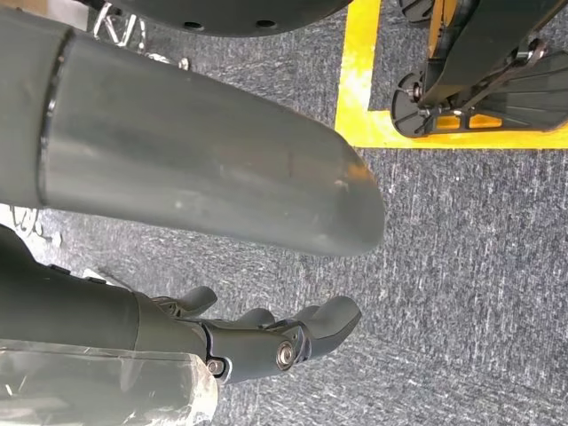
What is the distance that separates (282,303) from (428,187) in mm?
367

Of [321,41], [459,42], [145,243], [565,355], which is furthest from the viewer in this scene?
[145,243]

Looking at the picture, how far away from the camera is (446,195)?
0.642 metres

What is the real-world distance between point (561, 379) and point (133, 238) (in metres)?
1.010

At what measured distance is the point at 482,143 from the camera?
614mm

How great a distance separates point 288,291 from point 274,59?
0.492 m

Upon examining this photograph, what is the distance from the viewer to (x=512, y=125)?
0.576 m

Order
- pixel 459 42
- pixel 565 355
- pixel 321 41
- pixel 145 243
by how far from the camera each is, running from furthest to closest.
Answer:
pixel 145 243 → pixel 321 41 → pixel 565 355 → pixel 459 42

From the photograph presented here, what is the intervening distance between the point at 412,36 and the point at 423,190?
26.0 cm

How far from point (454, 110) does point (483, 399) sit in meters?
0.428

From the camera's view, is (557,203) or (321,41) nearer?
(557,203)

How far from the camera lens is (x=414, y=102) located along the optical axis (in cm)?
60.7

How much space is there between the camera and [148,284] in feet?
3.575

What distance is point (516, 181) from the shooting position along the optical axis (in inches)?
23.18

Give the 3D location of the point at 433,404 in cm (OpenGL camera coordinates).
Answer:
(23.7, -30.5, -64.9)

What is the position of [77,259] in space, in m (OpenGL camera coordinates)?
(-0.719, -0.162, -1.331)

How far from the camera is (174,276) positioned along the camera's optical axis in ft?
3.366

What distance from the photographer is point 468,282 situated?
623 millimetres

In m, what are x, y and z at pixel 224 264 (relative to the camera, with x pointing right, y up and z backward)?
(-0.139, -0.121, -0.923)

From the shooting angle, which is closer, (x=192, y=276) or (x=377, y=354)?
(x=377, y=354)

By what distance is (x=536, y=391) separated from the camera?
1.881ft

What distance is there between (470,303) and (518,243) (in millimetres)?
111

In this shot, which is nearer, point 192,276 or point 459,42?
point 459,42
